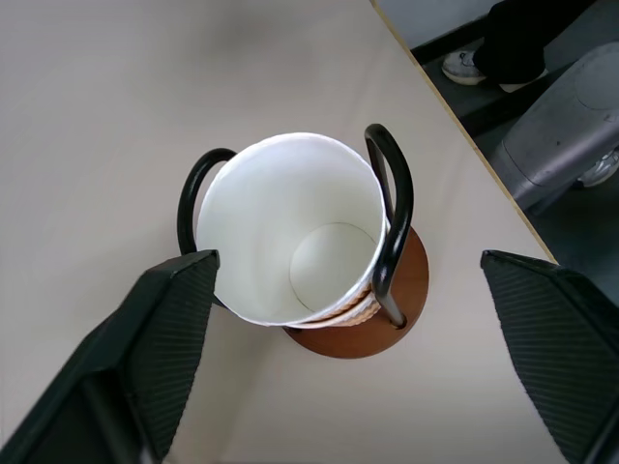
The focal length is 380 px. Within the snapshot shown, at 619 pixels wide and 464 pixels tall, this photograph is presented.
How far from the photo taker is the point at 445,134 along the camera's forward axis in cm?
27.3

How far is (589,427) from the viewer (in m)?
0.066

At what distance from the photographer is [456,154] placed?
266mm

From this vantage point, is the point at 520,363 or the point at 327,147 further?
the point at 327,147

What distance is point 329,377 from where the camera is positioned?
239 millimetres

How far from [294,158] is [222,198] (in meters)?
0.036

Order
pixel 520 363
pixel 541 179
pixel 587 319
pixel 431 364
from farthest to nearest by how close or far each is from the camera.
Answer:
pixel 541 179
pixel 431 364
pixel 520 363
pixel 587 319

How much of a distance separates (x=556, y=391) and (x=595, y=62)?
0.401 m

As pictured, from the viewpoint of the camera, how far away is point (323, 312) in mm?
143

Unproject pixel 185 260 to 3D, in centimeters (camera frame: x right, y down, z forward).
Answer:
(-2.9, 0.6, 9.0)

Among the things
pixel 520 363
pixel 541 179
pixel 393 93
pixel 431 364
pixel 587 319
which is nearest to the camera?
pixel 587 319

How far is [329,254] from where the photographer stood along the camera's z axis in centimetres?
21.9

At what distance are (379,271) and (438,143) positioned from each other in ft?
0.574

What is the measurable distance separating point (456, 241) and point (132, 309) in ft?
0.722

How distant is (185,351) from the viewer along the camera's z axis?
7.9 centimetres

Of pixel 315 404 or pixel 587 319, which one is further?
pixel 315 404

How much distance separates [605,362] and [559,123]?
0.405 meters

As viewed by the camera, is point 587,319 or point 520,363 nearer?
point 587,319

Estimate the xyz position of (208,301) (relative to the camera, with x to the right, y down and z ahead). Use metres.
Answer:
(-0.025, 0.017, 0.096)

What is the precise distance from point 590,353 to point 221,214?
12.9 cm

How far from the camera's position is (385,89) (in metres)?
0.298

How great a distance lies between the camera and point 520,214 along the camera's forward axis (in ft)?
0.796

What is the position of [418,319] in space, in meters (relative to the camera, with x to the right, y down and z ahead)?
(0.067, 0.053, 0.236)
